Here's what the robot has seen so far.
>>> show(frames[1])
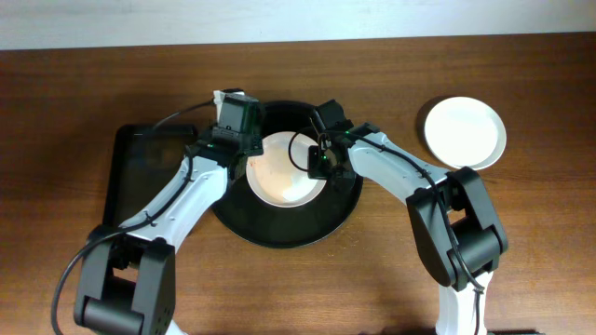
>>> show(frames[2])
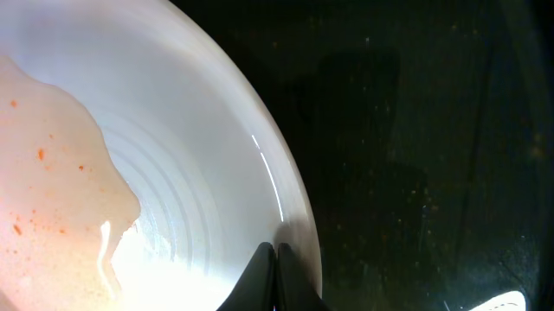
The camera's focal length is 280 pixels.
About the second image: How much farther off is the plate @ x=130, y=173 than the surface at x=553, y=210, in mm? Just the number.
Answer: 28
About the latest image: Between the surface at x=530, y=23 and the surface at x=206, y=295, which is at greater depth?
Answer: surface at x=206, y=295
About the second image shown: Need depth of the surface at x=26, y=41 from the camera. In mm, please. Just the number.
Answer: 99
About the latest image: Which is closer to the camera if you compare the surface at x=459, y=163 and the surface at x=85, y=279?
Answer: surface at x=459, y=163
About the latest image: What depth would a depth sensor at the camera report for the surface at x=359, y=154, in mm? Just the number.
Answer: 88
